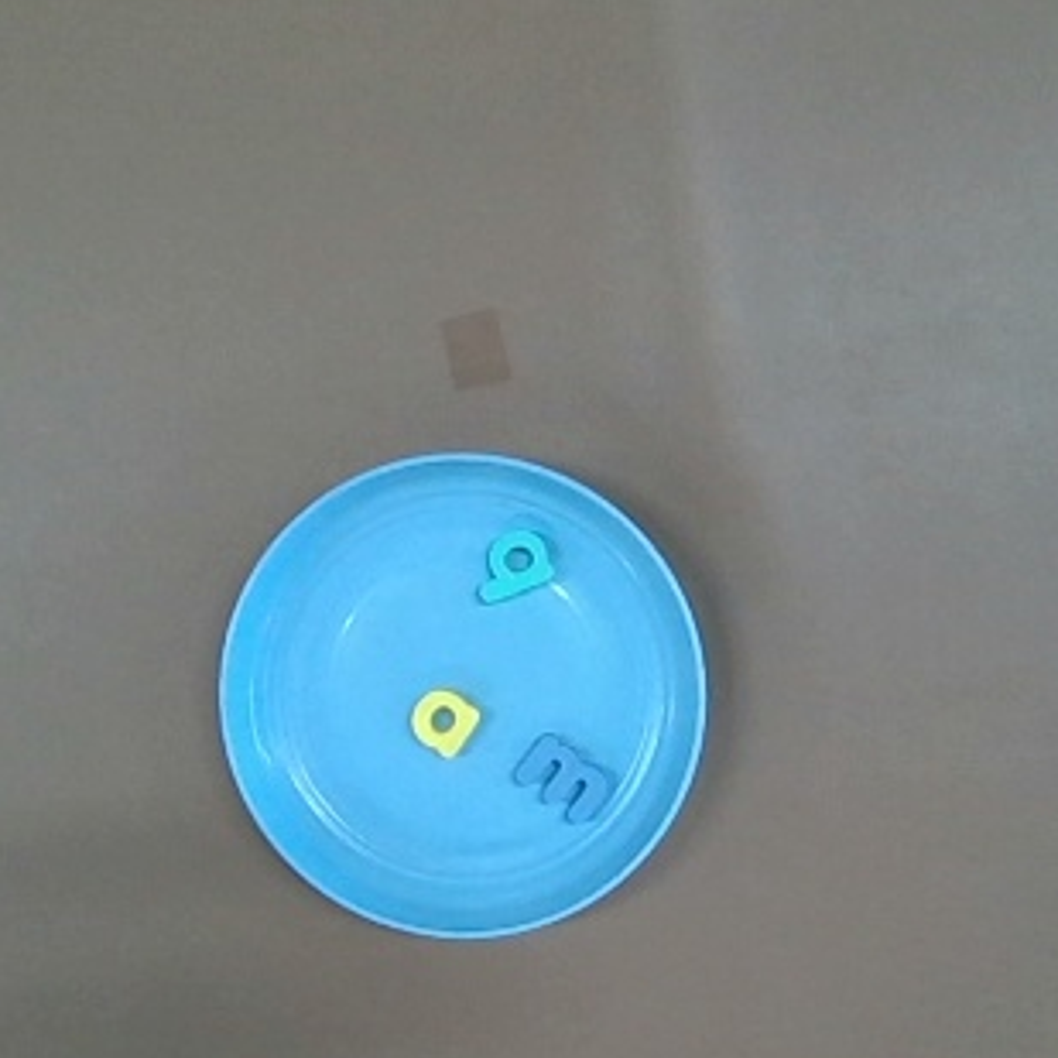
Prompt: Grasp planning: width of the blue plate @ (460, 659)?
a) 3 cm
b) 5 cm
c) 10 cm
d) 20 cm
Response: d

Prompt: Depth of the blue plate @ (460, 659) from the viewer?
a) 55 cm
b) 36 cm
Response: a

